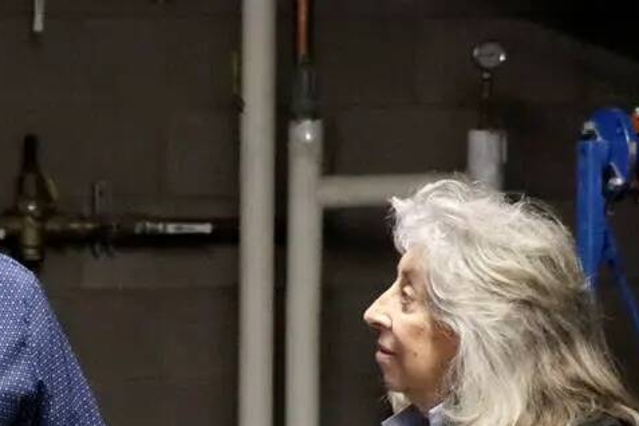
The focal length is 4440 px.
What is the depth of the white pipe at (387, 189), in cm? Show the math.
Endpoints: (319, 180), (443, 177)
Physical size ≈ 23.8 cm
Apparent size = √((443 - 319)² + (180 - 177)²) = 124 px
Distance from the camera = focal length × physical size / apparent size = 4440 × 23.8 / 124 = 852.2 cm
